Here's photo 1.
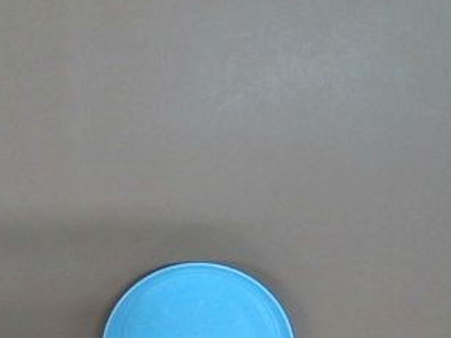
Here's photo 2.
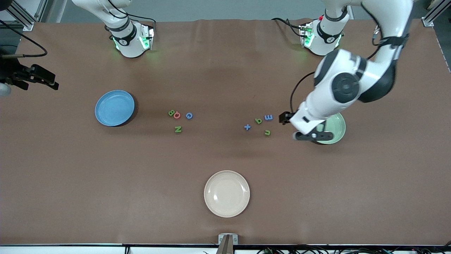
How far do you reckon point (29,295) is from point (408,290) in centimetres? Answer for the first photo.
39.4 centimetres
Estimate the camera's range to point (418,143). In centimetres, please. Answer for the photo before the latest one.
59.7 centimetres
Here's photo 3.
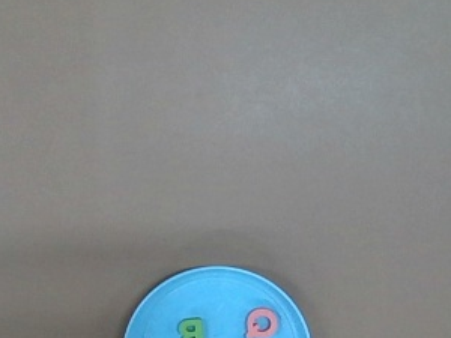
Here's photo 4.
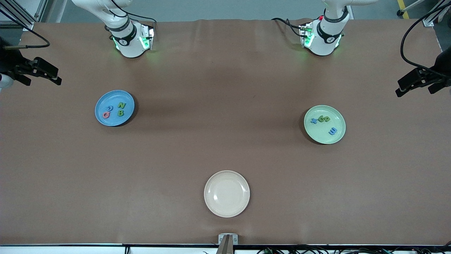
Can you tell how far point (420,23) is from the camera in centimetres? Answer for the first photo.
59.1 centimetres
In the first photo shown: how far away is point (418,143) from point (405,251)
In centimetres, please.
10.9 centimetres
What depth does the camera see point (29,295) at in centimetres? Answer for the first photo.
58.2 centimetres
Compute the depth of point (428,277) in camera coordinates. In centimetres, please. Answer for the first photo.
60.6 centimetres
